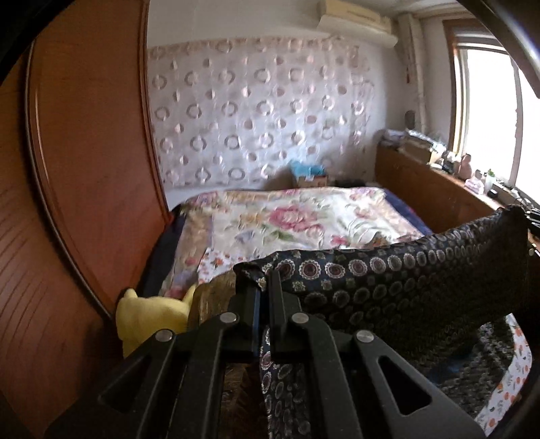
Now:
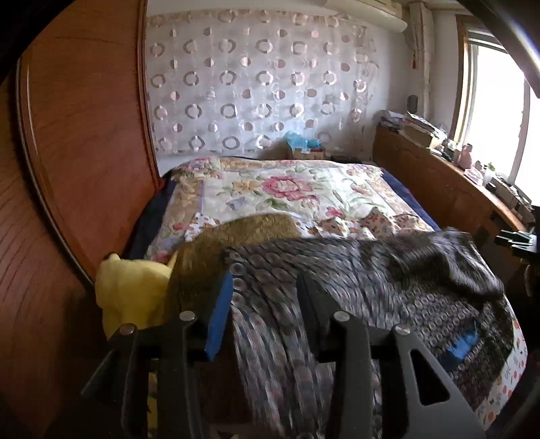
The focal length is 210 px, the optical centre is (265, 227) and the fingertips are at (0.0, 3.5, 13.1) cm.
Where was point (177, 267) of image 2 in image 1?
[195, 307]
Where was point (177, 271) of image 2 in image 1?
[195, 311]
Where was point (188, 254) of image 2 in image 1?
[204, 296]
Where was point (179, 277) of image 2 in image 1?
[197, 316]
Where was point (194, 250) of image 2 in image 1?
[209, 292]
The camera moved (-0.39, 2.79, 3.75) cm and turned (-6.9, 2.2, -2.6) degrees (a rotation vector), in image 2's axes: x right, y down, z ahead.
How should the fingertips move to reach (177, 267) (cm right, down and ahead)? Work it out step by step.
Match in image 1: (195, 307)
Lens distortion: too large to triangulate
Estimated depth ~ 25.4 cm
Right of the camera ~ -11.4 cm
Down from the camera ~ 5.3 cm
Offset = (right, down, depth) - fingertips = (-11.4, 5.3, 25.4) - (0.0, 3.5, 13.1) = (-11.4, 1.8, 12.3) cm
Between the fingers? no
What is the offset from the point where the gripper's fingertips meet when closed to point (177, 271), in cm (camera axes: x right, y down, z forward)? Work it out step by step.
Match in image 1: (195, 311)
Lens distortion: too large to triangulate
Estimated depth ~ 25.1 cm
Right of the camera ~ -11.3 cm
Down from the camera ~ 5.7 cm
Offset = (right, down, depth) - fingertips = (-11.3, 5.7, 25.1) - (0.0, 3.5, 13.1) = (-11.3, 2.2, 12.0) cm
Between the fingers? no
